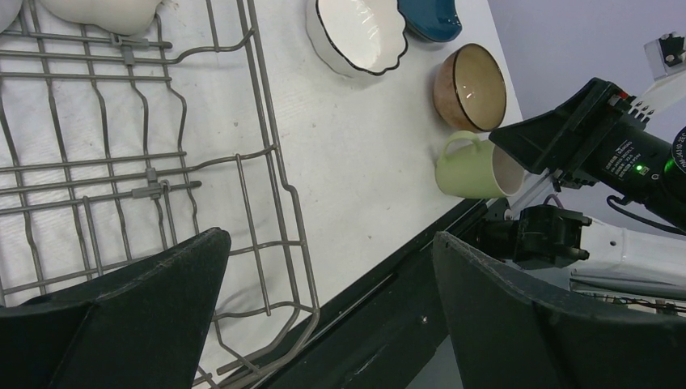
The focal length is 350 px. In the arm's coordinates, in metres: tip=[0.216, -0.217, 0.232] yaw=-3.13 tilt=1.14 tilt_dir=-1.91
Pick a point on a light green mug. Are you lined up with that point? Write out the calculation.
Light green mug: at (480, 173)
Where the gripper would land if it went straight down: (197, 241)
Error right in the picture ≈ 0.329 m
Error up in the picture ≈ 0.092 m
Picture right, in the arm's axes = (cos(yaw), sin(yaw)) = (cos(-3.13), sin(-3.13)) = (-1.000, -0.012)
Picture up, in the arm's axes = (-sin(yaw), cos(yaw)) = (0.012, -1.000)
Move = error right · picture right + error up · picture up = 0.329 · (-1.000, -0.012) + 0.092 · (0.012, -1.000) = (-0.328, -0.096) m
Goal = tip + move = (0.216, -0.217) + (-0.328, -0.096) = (-0.112, -0.313) m
Length of the move = √((-0.328)² + (-0.096)²) = 0.342 m
Lined up (within 0.02 m)? 0.342 ≥ 0.02, so no
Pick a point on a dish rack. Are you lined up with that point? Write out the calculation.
Dish rack: at (103, 196)
Where the gripper would land if it went straight down: (197, 241)
Error right in the picture ≈ -0.077 m
Error up in the picture ≈ 0.035 m
Picture right, in the arm's axes = (cos(yaw), sin(yaw)) = (cos(-3.13), sin(-3.13)) = (-1.000, -0.012)
Picture up, in the arm's axes = (-sin(yaw), cos(yaw)) = (0.012, -1.000)
Move = error right · picture right + error up · picture up = -0.077 · (-1.000, -0.012) + 0.035 · (0.012, -1.000) = (0.077, -0.034) m
Goal = tip + move = (0.216, -0.217) + (0.077, -0.034) = (0.293, -0.251) m
Length of the move = √(0.077² + (-0.034)²) = 0.084 m
Lined up (within 0.02 m)? 0.084 ≥ 0.02, so no
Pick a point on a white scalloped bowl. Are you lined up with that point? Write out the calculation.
White scalloped bowl: at (356, 27)
Where the gripper would land if it went straight down: (197, 241)
Error right in the picture ≈ 0.177 m
Error up in the picture ≈ 0.278 m
Picture right, in the arm's axes = (cos(yaw), sin(yaw)) = (cos(-3.13), sin(-3.13)) = (-1.000, -0.012)
Picture up, in the arm's axes = (-sin(yaw), cos(yaw)) = (0.012, -1.000)
Move = error right · picture right + error up · picture up = 0.177 · (-1.000, -0.012) + 0.278 · (0.012, -1.000) = (-0.174, -0.280) m
Goal = tip + move = (0.216, -0.217) + (-0.174, -0.280) = (0.042, -0.497) m
Length of the move = √((-0.174)² + (-0.280)²) = 0.330 m
Lined up (within 0.02 m)? 0.330 ≥ 0.02, so no
